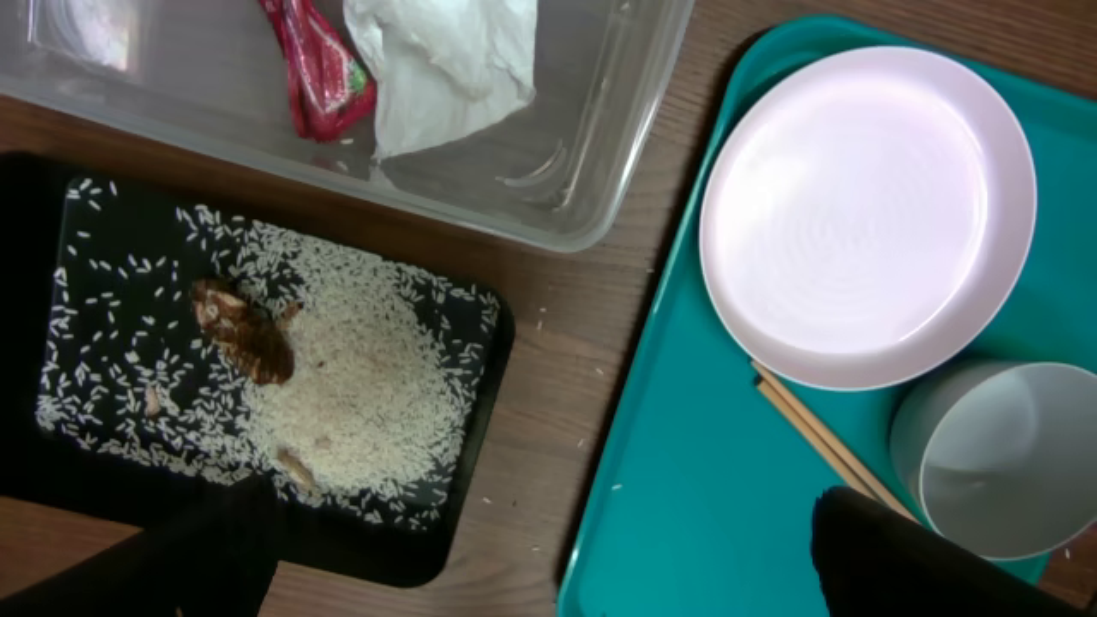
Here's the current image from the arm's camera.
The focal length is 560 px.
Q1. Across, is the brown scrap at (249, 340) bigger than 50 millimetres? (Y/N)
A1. N

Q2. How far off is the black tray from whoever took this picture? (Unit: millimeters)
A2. 329 millimetres

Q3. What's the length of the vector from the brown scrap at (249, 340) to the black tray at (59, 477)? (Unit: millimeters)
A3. 155 millimetres

